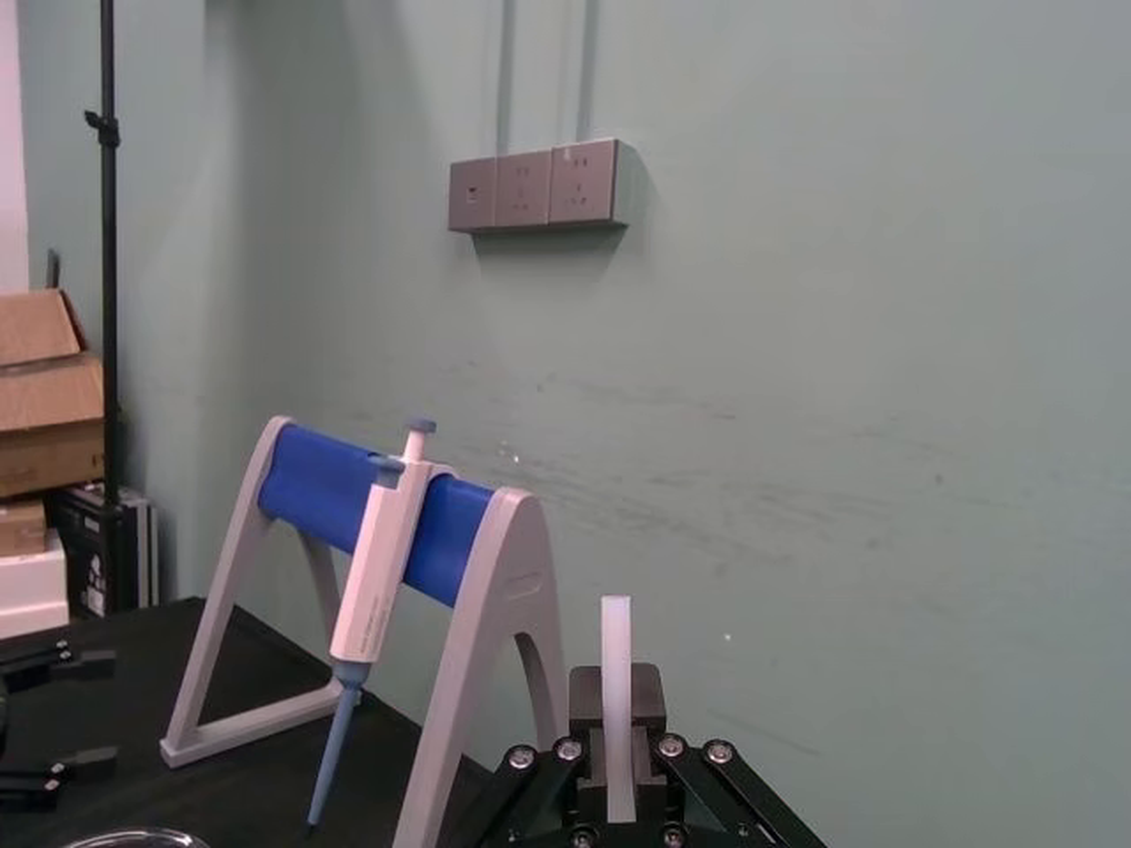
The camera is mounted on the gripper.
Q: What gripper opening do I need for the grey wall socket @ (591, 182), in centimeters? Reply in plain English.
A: It's about 8.9 centimeters across.
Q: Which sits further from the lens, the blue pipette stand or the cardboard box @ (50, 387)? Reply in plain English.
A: I'd go with the cardboard box.
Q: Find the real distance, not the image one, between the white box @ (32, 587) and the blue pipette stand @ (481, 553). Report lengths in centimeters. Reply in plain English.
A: Straight line: 161.8 centimeters.
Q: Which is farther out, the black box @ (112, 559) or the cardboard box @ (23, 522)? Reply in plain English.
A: That's the cardboard box.
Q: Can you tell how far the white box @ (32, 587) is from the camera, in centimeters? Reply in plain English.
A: Around 150.2 centimeters.
